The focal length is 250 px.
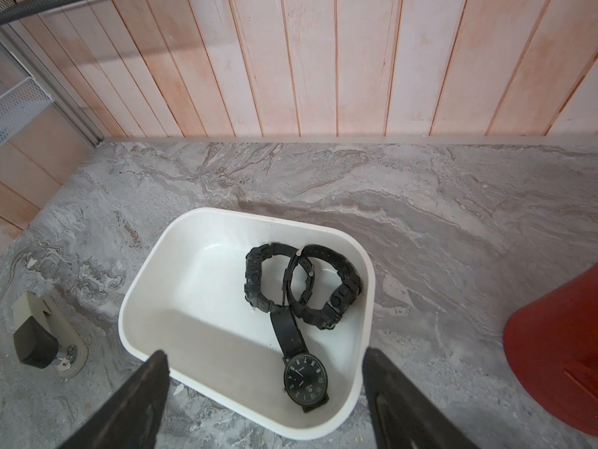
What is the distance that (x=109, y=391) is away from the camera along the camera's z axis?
0.897ft

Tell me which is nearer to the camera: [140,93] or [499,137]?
[499,137]

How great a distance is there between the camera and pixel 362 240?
1.067 ft

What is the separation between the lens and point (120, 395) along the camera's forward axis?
0.216 feet

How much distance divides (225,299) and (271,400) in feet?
0.383

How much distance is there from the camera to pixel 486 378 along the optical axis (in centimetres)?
23.8

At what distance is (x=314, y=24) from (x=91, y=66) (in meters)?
0.454

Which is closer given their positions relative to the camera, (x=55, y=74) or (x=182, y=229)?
(x=182, y=229)

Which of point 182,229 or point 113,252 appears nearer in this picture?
point 182,229

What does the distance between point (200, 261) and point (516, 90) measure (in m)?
0.447

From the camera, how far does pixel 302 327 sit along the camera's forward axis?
0.272 m

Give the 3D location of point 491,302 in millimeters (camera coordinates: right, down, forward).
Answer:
(184, 70, 269)

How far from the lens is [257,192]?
0.406 meters

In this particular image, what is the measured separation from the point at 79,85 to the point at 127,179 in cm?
23.5

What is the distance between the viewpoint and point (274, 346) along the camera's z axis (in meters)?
0.270

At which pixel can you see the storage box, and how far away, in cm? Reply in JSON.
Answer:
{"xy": [204, 311], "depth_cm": 30.2}

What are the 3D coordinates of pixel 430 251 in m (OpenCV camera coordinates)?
(0.146, 0.028, 0.304)

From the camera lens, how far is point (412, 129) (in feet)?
1.336
